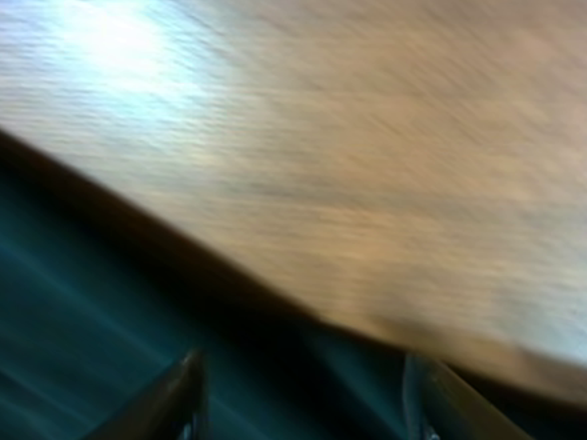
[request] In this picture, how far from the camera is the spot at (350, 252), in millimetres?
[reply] 128
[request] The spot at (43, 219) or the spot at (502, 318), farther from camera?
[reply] spot at (43, 219)
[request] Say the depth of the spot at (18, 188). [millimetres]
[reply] 153
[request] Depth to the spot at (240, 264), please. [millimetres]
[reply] 141
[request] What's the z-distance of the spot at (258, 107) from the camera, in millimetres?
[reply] 121
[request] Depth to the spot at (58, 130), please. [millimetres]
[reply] 142
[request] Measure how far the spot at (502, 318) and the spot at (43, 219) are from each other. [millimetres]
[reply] 152
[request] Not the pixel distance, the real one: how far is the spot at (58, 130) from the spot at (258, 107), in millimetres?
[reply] 69
